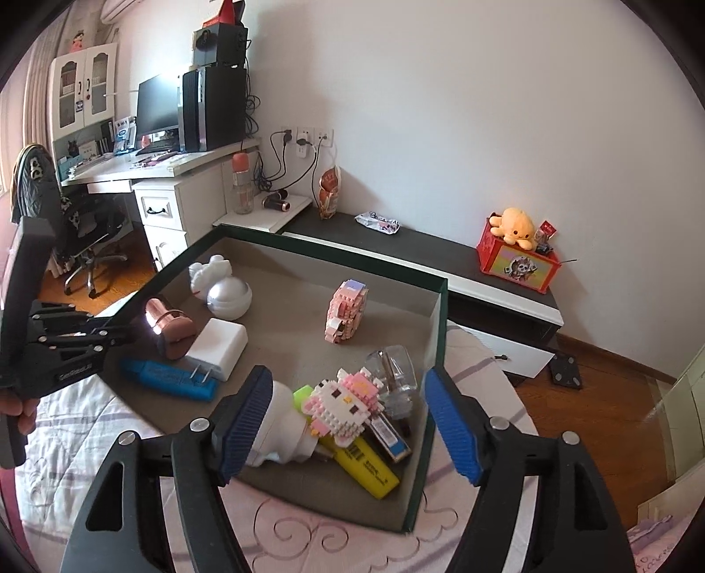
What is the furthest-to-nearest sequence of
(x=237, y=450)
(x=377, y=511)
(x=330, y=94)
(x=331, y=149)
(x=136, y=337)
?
(x=331, y=149), (x=330, y=94), (x=136, y=337), (x=377, y=511), (x=237, y=450)

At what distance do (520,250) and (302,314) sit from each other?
0.948 metres

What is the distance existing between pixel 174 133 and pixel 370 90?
1078 millimetres

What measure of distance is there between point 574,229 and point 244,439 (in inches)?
56.07

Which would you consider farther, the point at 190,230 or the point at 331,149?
the point at 331,149

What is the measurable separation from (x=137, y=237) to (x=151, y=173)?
4.338 feet

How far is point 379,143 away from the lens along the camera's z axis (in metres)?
1.032

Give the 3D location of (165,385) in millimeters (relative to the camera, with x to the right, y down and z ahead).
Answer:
(-161, 83, 181)

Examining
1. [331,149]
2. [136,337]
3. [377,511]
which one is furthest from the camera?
[331,149]

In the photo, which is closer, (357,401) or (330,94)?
(357,401)

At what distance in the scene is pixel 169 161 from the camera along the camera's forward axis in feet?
2.593

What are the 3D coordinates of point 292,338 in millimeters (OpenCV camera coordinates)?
(-59, 51, 256)

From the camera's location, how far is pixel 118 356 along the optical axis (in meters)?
0.180

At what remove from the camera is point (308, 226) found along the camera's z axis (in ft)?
3.640

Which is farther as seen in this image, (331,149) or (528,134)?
(331,149)

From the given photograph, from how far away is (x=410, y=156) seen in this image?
1.031 m

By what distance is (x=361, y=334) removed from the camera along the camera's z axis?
27.2 cm

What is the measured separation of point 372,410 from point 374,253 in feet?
2.786

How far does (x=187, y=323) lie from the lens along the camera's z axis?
214 mm

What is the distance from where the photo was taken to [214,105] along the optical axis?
2.620 ft

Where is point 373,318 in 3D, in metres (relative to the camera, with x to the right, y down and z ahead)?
(0.022, 0.034, 0.291)

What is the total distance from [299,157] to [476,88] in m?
0.835

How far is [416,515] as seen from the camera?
0.103 m
